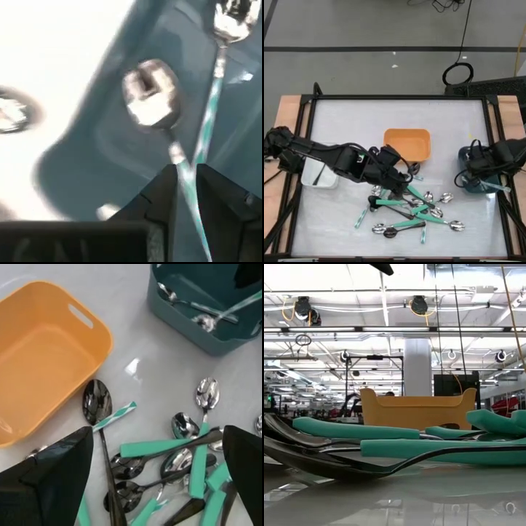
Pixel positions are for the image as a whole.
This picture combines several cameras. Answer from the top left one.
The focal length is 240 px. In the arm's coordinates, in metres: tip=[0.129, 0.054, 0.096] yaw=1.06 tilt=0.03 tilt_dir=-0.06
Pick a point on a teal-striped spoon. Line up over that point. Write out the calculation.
Teal-striped spoon: pixel (209, 119)
Where the gripper would land: (175, 119)
Offset right in the picture ~ 0.031 m
Offset up in the picture ~ -0.008 m
Picture right, in the arm's axes = (cos(yaw), sin(yaw)) = (cos(1.06), sin(1.06)) = (0.489, 0.872)
Picture up, in the arm's axes = (-sin(yaw), cos(yaw)) = (-0.872, 0.489)
Move = offset right * picture right + offset up * picture up = 0.031 * (0.489, 0.872) + (-0.008) * (-0.872, 0.489) = (0.022, 0.023) m
New position = tip + move = (0.129, 0.054) + (0.022, 0.023) = (0.151, 0.077) m
Length of the move = sqrt(0.022**2 + 0.023**2) = 0.032 m
Lined up already (within 0.02 m)? 0.032 >= 0.02, so no
